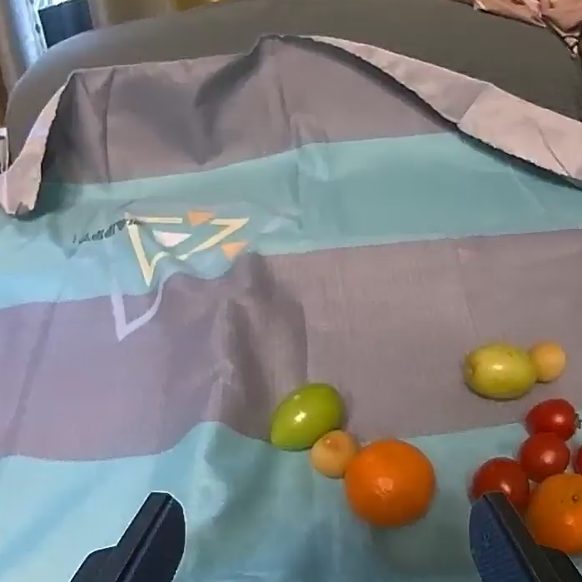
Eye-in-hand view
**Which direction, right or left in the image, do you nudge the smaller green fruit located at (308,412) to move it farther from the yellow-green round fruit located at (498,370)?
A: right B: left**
B: left

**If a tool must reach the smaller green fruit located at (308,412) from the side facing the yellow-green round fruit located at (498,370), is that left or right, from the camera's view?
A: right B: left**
A: right

